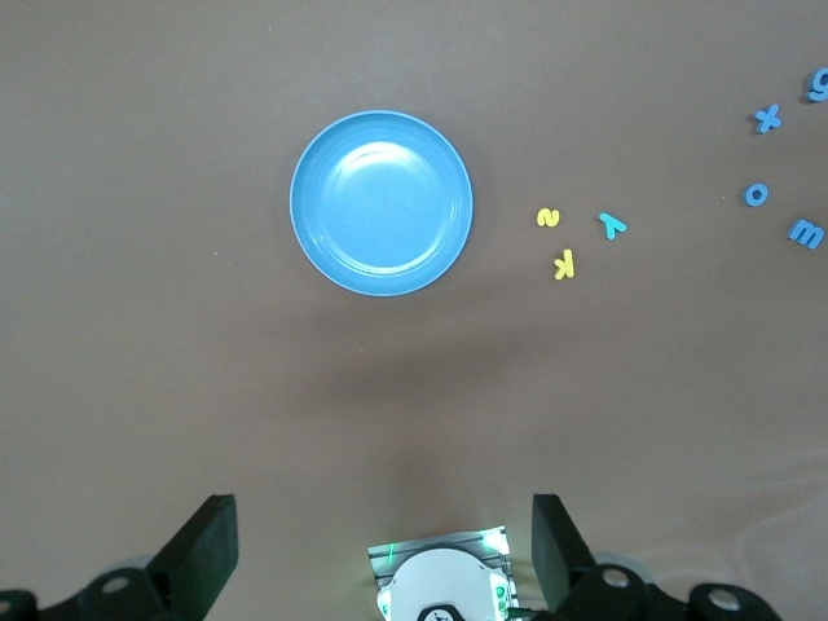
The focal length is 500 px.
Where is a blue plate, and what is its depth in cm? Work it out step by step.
Location: (381, 205)
Edge pixels: (381, 110), (381, 296)
Size in the image = 296 - 110 = 186 px
True size ~ 19.9 cm
Distance = focal length * true size / size in the image = 500 * 19.9 / 186 = 53.5 cm
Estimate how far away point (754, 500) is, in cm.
69.2
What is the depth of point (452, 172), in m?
0.542
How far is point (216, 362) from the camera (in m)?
0.616
